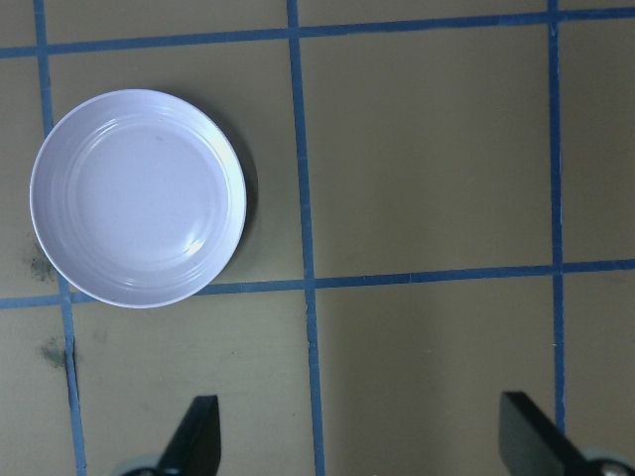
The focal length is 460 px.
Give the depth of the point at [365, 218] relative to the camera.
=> 0.440 meters
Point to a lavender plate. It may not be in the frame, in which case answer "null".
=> [139, 198]
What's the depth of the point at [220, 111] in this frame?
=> 0.435 meters
